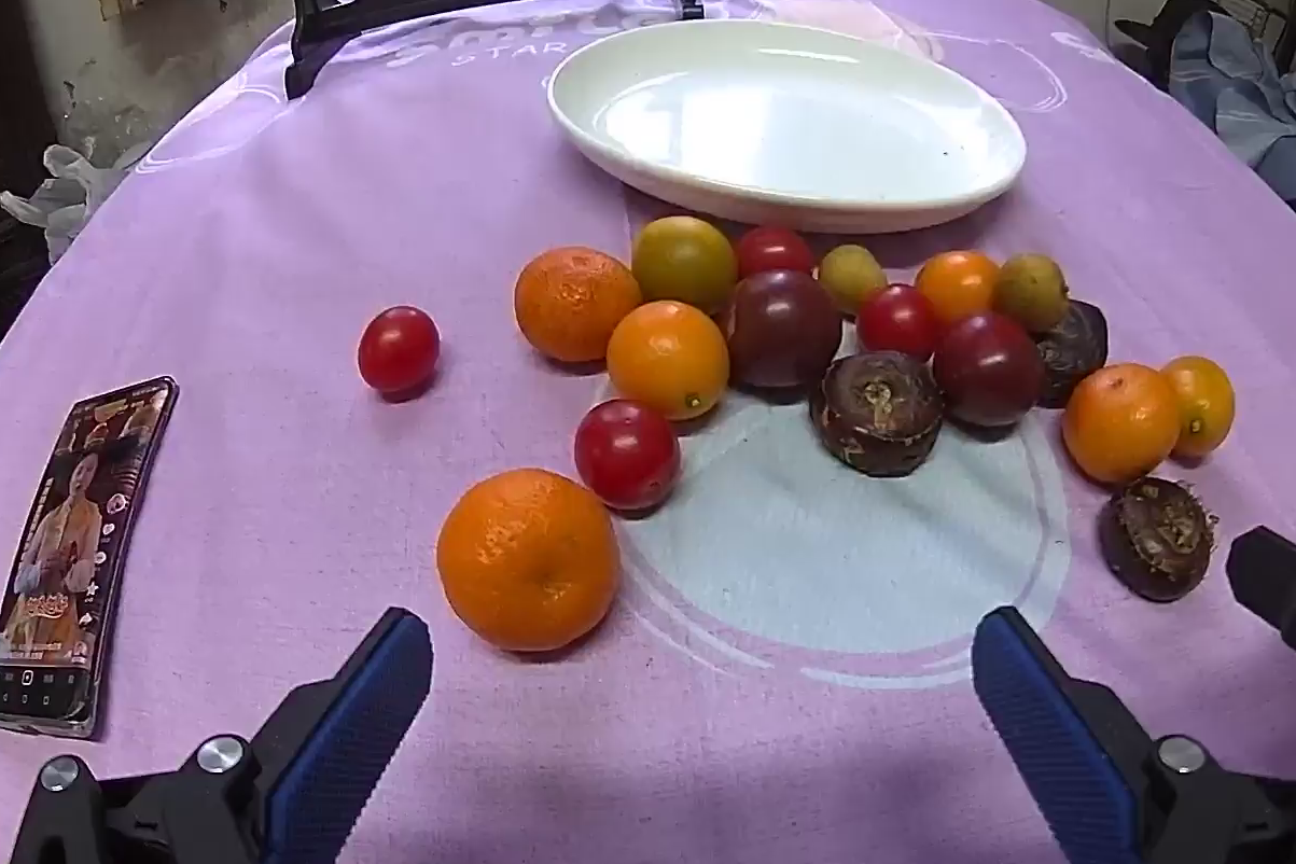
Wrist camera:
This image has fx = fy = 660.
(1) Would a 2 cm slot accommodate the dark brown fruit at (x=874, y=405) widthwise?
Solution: no
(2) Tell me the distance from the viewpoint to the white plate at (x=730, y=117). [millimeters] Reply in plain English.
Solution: The white plate at (x=730, y=117) has a depth from the camera of 343 mm.
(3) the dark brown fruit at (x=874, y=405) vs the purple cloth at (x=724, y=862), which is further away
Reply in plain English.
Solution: Comparing the purple cloth at (x=724, y=862) and the dark brown fruit at (x=874, y=405), the more distant object is the dark brown fruit.
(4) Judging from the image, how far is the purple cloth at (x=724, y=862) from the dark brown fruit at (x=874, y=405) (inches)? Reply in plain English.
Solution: In the real scene, the purple cloth at (x=724, y=862) and the dark brown fruit at (x=874, y=405) are separated by 5.3 in, point to point.
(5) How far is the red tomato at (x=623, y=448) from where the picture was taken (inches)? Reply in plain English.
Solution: The z-distance from the camera to the red tomato at (x=623, y=448) is 7.0 in.
